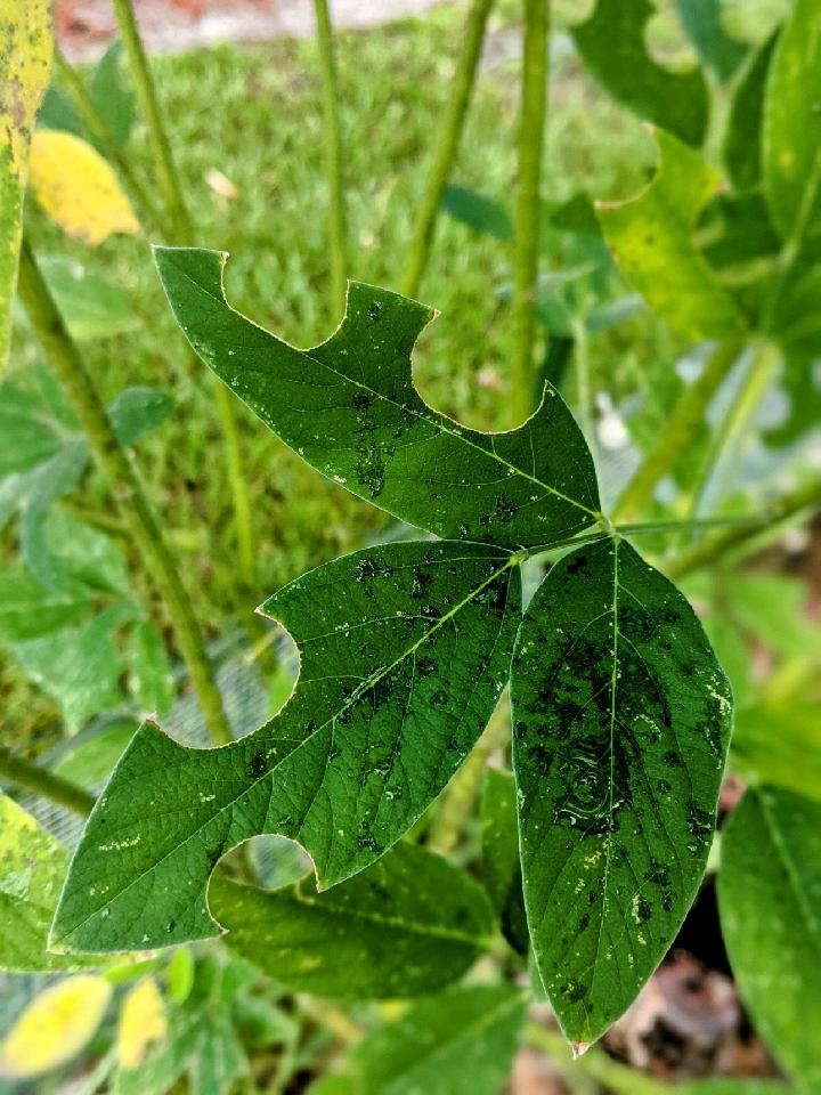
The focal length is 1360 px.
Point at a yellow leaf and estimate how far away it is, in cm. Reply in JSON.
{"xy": [78, 187], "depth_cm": 32.9}
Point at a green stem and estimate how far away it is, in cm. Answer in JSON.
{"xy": [122, 486], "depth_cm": 30.6}
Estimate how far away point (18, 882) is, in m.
0.23
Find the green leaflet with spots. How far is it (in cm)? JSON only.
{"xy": [614, 776], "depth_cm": 21.9}
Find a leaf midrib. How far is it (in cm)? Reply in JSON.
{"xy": [295, 751], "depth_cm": 21.8}
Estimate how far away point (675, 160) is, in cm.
31.1
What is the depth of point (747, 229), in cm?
38.4
